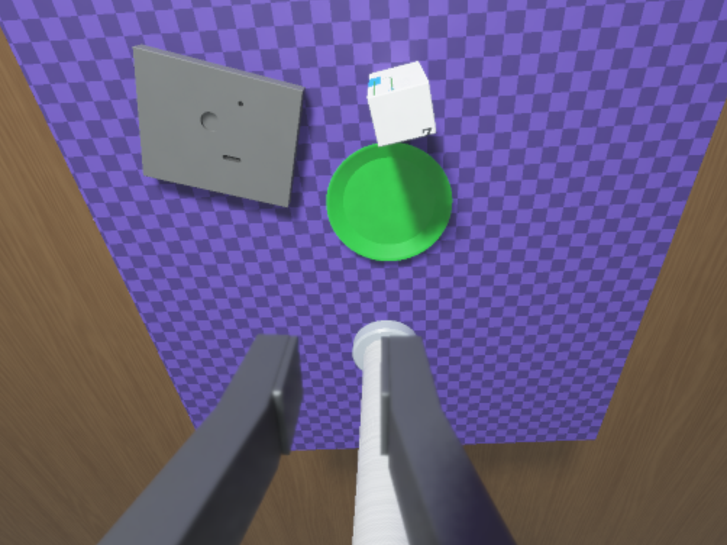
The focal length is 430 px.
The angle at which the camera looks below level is 58 degrees.
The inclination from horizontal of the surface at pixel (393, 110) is 0 degrees.
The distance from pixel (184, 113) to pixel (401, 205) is 22.6 cm.
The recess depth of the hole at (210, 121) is 0.4 cm.
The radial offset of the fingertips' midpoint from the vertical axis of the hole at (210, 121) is 14.9 cm.
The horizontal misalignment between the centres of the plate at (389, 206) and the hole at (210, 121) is 18.9 cm.
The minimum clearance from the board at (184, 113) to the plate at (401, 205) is 3.7 cm.
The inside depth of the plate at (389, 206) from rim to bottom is 0.8 cm.
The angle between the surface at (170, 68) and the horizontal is 0 degrees.
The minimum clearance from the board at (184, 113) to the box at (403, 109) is 6.1 cm.
